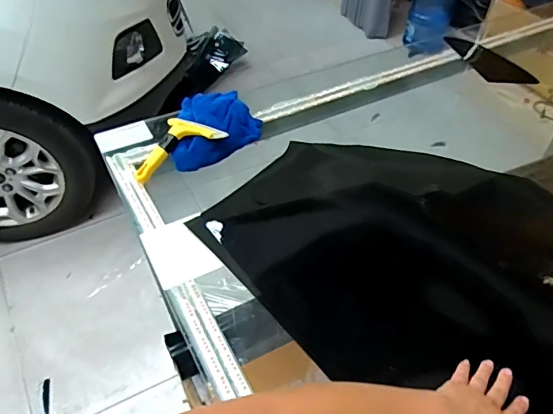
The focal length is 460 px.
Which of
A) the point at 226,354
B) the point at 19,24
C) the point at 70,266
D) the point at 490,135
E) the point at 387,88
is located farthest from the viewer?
the point at 490,135

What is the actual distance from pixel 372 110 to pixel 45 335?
1.680 meters

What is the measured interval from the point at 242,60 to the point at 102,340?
1.632 meters

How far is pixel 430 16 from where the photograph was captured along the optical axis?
2590 millimetres

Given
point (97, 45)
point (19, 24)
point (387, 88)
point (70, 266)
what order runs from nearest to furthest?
point (387, 88)
point (19, 24)
point (97, 45)
point (70, 266)

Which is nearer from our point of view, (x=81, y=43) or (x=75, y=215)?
(x=81, y=43)

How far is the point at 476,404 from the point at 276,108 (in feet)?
2.092

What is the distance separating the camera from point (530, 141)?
2427mm

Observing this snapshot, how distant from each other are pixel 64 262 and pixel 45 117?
0.541 m

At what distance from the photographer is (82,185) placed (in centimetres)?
177.8

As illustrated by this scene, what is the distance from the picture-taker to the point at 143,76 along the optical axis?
1.701 m

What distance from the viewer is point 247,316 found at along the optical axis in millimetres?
1042

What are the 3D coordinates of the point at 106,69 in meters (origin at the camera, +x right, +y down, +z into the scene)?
(-0.549, -0.441, 1.567)

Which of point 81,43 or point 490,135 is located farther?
point 490,135

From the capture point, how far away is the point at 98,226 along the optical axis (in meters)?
1.822

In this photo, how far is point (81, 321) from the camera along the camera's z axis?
5.207 feet

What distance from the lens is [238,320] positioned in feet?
3.337

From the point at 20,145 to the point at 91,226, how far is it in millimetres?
395

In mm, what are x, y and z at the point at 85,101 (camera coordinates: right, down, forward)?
(-622, -337, 1569)

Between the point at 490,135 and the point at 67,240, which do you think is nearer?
the point at 67,240

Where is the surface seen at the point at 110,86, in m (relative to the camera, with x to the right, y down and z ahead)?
(-0.551, -0.396, 1.606)

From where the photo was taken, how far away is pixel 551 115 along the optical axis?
2.385 meters

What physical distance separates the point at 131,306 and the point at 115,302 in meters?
0.062
